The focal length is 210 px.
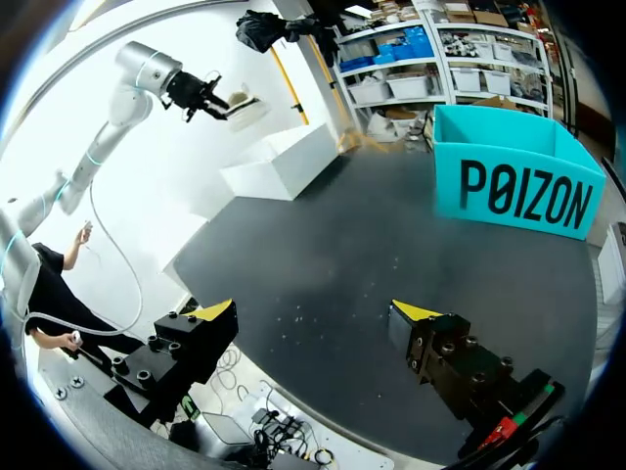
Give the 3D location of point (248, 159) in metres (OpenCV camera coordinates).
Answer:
(-0.293, -0.331, 0.860)

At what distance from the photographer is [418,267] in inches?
11.87

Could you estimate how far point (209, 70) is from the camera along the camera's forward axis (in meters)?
1.203

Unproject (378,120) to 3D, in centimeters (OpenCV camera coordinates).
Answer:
(80.8, -140.6, 224.8)

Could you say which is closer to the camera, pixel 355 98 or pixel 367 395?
pixel 367 395

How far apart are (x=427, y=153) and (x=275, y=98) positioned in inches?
69.22

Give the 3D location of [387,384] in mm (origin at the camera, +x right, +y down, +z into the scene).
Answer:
(93, 190, 196)

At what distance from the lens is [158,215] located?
1.272m

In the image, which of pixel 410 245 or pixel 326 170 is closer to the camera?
pixel 410 245

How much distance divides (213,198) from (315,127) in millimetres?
1236

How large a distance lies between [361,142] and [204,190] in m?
1.829

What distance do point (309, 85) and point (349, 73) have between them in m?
0.482

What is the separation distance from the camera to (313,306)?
12.91 inches

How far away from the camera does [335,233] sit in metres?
0.440

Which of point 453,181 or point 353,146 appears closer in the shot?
point 453,181

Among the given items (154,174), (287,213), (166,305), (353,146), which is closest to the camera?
(287,213)

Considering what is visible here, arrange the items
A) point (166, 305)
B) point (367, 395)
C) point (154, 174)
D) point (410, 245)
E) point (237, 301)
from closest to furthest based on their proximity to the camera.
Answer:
point (367, 395) → point (410, 245) → point (237, 301) → point (154, 174) → point (166, 305)

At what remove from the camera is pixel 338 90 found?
2.017m

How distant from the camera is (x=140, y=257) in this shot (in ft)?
3.941

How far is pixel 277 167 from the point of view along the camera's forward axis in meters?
0.551

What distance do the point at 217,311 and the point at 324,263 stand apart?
12.12 inches

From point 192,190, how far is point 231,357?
4.200 feet

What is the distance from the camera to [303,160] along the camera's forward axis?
0.616 metres
